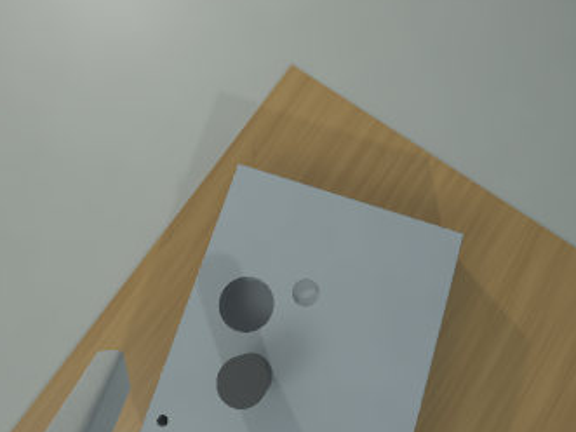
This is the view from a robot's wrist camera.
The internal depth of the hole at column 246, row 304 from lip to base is 2.9 cm.
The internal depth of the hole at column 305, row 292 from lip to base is 0.4 cm.
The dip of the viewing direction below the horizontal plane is 79 degrees.
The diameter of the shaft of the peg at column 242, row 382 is 2.5 cm.
